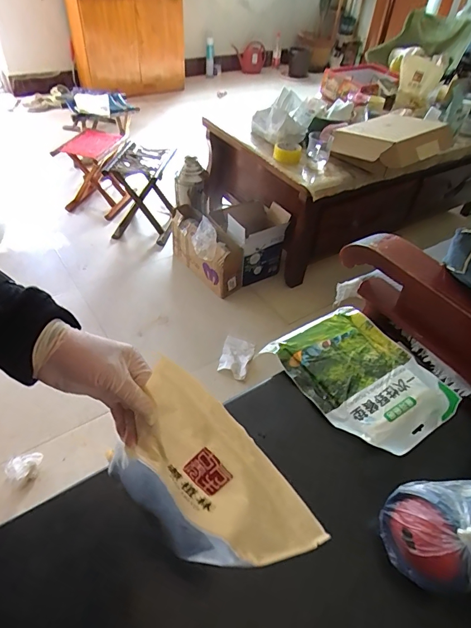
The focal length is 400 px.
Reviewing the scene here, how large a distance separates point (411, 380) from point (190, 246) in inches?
45.72

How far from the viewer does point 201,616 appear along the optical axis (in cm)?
56.2

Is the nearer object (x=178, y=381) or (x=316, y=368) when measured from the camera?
(x=178, y=381)

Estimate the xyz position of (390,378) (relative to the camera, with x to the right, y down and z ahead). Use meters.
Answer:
(0.285, 0.118, 0.741)

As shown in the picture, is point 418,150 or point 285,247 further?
point 285,247

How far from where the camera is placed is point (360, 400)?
70.3cm

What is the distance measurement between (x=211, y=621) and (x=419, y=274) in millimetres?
757

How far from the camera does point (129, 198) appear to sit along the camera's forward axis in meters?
2.04

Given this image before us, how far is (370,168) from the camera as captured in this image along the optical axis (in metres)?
1.44

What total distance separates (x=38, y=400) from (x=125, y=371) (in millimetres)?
951

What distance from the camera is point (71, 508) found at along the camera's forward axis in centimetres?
58.1

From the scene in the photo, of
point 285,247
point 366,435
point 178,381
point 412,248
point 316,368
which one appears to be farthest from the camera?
point 285,247

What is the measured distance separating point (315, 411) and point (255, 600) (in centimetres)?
29.1

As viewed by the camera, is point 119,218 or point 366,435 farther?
point 119,218

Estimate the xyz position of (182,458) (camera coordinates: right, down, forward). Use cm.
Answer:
(-5.0, 13.7, 38.2)

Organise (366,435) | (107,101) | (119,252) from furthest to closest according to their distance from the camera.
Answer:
(107,101), (119,252), (366,435)

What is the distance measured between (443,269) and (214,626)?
2.682ft

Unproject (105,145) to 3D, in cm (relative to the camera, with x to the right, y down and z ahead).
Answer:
(-66.1, -86.0, 205.3)

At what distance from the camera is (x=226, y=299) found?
1.70 metres

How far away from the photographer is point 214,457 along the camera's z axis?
0.37 meters

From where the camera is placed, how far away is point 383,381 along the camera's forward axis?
2.412 feet

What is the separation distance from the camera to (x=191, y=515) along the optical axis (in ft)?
1.31

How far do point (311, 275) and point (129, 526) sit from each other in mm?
1312
